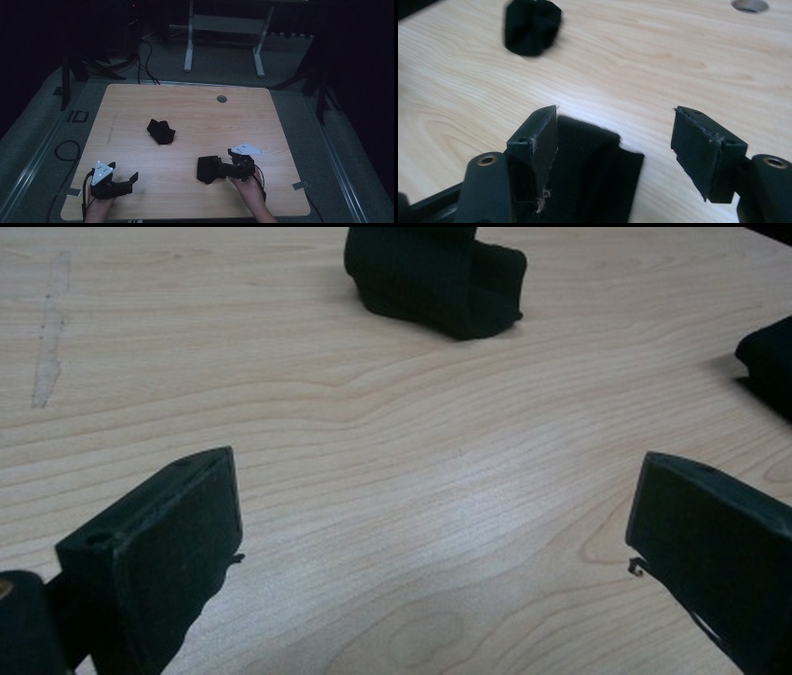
Give me the range from the camera to the pale scuff located at [49, 330]. Reply in plain English.
The camera sees the pale scuff located at [49, 330] at a depth of 19.7 centimetres.

How far is the crumpled black cloth located at [434, 278] from me, looking through this camera? Reply in plain English.
In this image, the depth of the crumpled black cloth located at [434, 278] is roughly 22.3 centimetres.

The surface at [605, 496] — depth? Reply in plain English.
Measured from the camera, the surface at [605, 496] is 17.0 centimetres away.

Quick sanity check: the surface at [563, 268] more than 50 centimetres out from the camera?
no

I'd like the distance from the camera to the surface at [49, 360]. Reply in plain English.
The depth of the surface at [49, 360] is 18.3 centimetres.

Guess how far the surface at [75, 345] is from the lens. Reply in plain English.
The camera sees the surface at [75, 345] at a depth of 19.2 centimetres.

